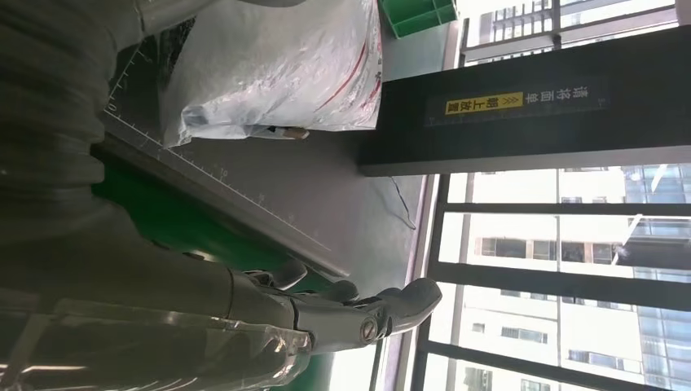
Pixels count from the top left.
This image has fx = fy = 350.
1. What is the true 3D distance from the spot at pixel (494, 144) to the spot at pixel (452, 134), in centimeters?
5.6 cm
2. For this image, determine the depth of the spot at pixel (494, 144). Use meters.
0.424 m
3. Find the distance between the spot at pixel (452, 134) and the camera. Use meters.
0.459 m
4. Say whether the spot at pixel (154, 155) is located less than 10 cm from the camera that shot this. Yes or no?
no
